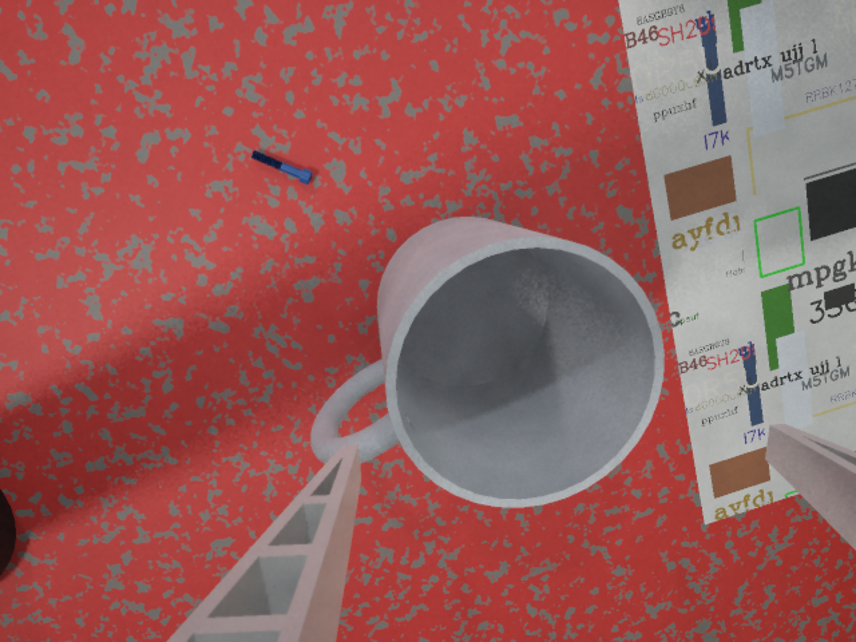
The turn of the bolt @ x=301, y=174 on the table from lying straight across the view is 23°.
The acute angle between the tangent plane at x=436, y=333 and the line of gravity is 90°.
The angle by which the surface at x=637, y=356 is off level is 90°.
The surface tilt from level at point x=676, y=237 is 0°.
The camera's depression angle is 74°.
